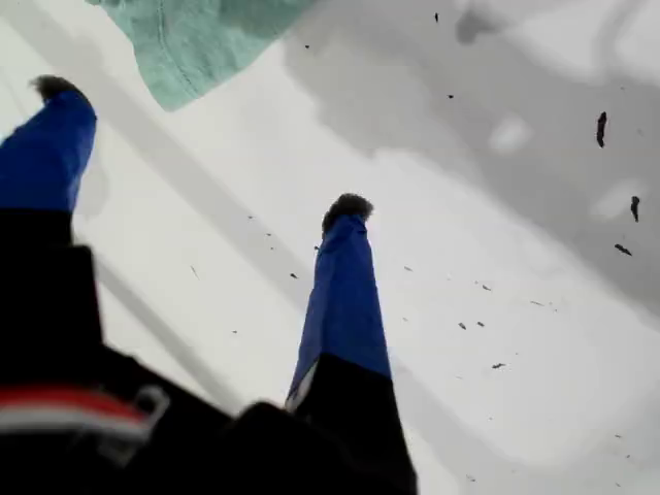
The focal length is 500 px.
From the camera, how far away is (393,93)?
186 mm

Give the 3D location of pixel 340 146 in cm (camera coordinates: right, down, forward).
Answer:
(0.6, -4.2, 21.0)

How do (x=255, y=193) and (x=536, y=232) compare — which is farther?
(x=255, y=193)

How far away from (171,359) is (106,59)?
23.5 centimetres

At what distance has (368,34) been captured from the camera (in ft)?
0.59

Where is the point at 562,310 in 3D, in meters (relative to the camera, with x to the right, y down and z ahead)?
(0.090, 0.024, 0.194)

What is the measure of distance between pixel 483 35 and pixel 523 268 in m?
0.09

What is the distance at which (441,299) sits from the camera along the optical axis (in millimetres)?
224

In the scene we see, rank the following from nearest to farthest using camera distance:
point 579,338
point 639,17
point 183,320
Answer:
point 639,17, point 579,338, point 183,320

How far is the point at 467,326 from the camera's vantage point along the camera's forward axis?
22.4 cm

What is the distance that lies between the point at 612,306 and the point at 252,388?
251 millimetres

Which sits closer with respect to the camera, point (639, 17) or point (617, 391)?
point (639, 17)

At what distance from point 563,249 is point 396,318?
0.288ft

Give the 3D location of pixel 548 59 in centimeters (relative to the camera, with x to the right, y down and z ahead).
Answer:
(6.7, -5.7, 15.4)

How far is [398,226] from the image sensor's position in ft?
0.71

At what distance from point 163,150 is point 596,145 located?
0.21 meters

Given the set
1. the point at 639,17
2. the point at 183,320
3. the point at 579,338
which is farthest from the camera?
the point at 183,320

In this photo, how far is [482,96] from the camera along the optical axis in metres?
0.17

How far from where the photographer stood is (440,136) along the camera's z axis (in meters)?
0.18

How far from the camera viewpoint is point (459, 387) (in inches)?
9.69

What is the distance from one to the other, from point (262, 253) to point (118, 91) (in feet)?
0.37

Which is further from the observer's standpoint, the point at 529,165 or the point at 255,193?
the point at 255,193

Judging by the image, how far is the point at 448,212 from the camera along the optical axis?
0.20 metres
